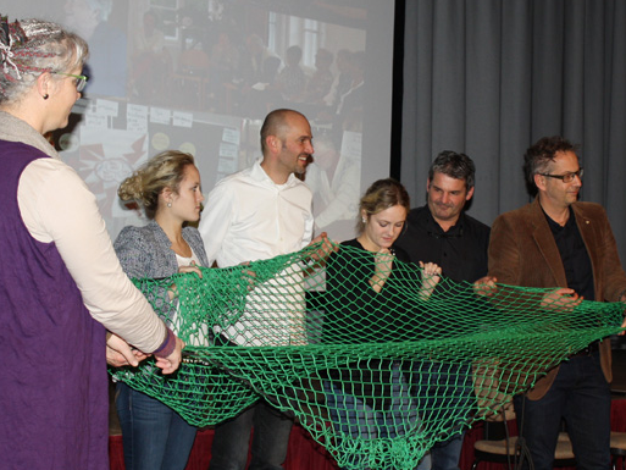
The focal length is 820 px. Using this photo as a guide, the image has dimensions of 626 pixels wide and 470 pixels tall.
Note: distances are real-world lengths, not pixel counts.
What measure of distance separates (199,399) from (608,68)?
6.02m

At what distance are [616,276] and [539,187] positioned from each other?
0.51 m

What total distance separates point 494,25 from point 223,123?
288 cm

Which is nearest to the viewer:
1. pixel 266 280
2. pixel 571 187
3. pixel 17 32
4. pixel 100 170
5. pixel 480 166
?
pixel 17 32

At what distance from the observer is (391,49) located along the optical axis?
5688mm

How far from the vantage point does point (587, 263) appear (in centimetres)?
346

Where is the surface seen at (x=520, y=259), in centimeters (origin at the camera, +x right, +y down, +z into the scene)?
(88, 10, 342)

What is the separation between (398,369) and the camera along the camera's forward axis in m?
2.99

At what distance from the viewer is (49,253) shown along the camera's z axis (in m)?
1.72

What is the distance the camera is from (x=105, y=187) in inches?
181

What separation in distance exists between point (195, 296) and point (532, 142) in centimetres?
494

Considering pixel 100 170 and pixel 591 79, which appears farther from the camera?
pixel 591 79

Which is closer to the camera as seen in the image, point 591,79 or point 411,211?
point 411,211

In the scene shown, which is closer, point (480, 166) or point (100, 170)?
point (100, 170)

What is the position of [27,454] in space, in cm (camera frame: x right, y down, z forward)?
(-59, 45, 173)

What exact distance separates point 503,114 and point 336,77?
2025 millimetres

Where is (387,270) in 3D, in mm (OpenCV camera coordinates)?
(277, 131, 3029)

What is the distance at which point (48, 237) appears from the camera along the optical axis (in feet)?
5.64

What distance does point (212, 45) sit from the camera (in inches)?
194

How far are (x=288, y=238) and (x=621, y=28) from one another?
17.0 ft

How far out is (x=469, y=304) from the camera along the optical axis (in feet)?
10.5

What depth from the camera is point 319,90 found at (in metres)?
5.31

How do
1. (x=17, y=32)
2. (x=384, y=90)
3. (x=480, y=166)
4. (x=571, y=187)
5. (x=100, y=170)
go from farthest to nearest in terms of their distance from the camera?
(x=480, y=166), (x=384, y=90), (x=100, y=170), (x=571, y=187), (x=17, y=32)
